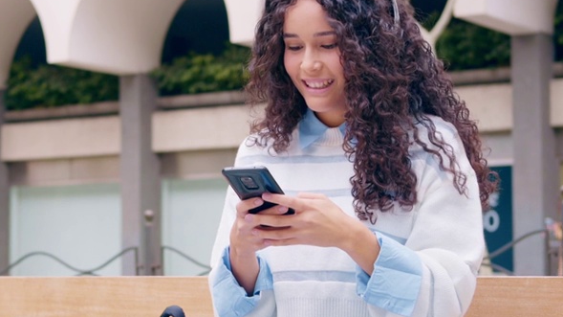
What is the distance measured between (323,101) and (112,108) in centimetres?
2411

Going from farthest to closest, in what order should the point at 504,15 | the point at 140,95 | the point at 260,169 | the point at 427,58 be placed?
the point at 140,95 → the point at 504,15 → the point at 427,58 → the point at 260,169

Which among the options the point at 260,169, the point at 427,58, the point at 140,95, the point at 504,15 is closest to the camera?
the point at 260,169

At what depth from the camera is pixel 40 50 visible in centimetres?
3010

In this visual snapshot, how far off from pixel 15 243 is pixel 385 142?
26.2 m

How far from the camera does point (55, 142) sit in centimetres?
2751

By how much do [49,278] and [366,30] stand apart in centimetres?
156

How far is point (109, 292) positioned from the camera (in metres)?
3.81

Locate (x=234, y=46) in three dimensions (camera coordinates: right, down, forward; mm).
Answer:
(-998, -2373, 26126)

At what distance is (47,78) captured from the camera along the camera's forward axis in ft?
90.9

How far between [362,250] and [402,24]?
27.9 inches

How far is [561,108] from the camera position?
21880mm

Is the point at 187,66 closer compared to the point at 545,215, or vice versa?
the point at 545,215

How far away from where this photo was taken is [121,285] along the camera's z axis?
3.77 metres

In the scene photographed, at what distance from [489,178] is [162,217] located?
76.3ft

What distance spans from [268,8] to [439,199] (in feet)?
2.32

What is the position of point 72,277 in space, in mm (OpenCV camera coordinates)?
(-678, 384, 3932)

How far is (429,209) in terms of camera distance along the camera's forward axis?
292cm

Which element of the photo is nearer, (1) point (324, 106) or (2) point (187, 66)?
(1) point (324, 106)

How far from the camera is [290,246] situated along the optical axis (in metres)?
3.04

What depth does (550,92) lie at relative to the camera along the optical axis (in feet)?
72.1

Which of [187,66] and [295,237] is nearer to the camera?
[295,237]

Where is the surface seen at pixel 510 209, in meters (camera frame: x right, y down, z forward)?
(4.13, 0.92, 22.54)
